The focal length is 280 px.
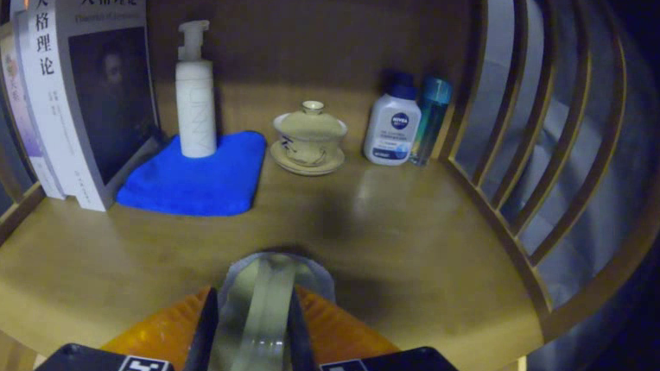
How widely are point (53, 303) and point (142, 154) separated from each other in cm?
23.2

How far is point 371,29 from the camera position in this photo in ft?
0.950

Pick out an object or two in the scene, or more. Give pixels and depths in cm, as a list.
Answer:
- bench [409, 237]: 25.6 cm
- blue cloth [198, 181]: 24.7 cm

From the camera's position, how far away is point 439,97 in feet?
1.077

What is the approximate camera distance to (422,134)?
375 millimetres

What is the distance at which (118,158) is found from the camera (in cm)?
23.0

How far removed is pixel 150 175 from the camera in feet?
0.769

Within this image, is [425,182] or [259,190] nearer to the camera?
[259,190]

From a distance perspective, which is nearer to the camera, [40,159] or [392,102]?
[40,159]

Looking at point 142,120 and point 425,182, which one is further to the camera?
point 425,182

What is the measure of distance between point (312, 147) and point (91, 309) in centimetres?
26.6

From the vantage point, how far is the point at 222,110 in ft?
1.094

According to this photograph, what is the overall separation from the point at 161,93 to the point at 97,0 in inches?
7.44

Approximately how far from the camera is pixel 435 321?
0.175 meters

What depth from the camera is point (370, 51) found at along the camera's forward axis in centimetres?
30.8

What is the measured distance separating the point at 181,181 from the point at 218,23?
222 mm

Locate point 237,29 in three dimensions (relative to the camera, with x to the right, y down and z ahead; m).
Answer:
(-0.097, -0.214, 0.268)

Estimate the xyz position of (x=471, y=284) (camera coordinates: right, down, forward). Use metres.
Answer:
(0.133, 0.098, 0.210)
